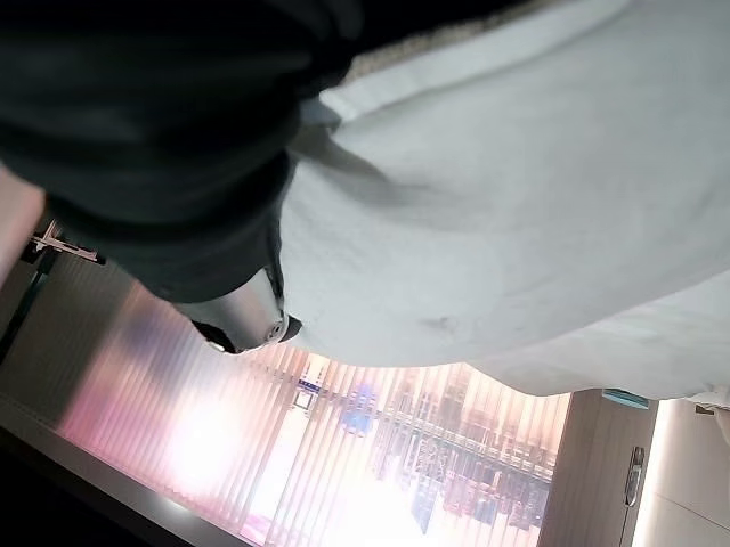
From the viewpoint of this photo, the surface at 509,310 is 0.132 m away.
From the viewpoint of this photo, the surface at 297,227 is 0.110 m away.
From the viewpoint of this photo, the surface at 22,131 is 0.063 m away.
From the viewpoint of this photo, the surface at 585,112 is 0.081 m away.
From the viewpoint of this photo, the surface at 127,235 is 0.083 m away.
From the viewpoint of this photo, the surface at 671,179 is 0.093 m away.
